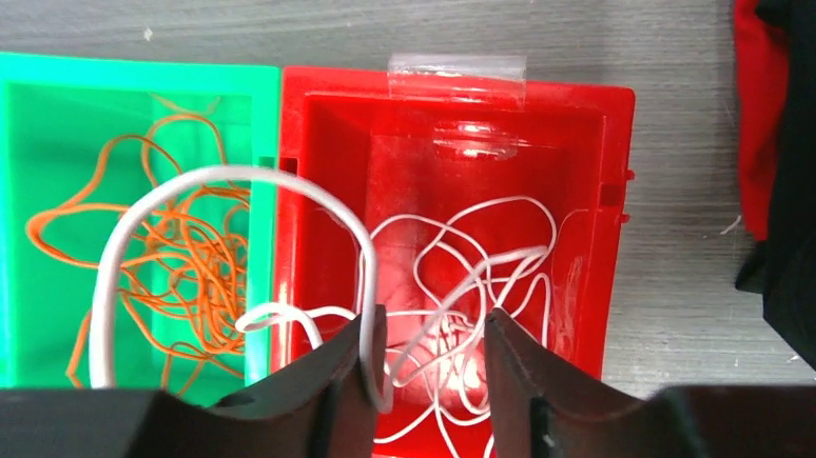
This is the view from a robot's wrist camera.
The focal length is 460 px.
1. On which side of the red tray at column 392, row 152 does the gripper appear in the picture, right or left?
right
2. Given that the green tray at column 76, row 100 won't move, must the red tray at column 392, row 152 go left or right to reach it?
left
